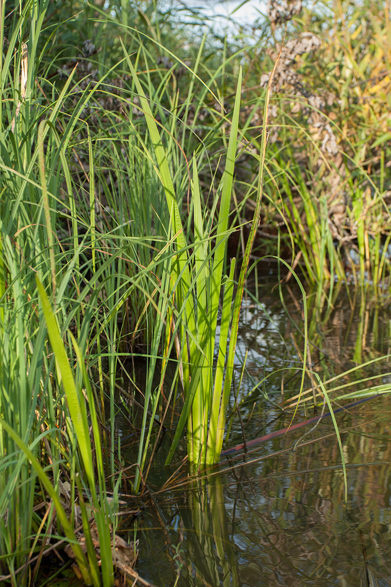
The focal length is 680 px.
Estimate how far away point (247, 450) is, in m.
1.415
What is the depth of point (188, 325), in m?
1.301
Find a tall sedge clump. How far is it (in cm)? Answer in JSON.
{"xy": [204, 294], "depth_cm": 128.5}
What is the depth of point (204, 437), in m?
1.310
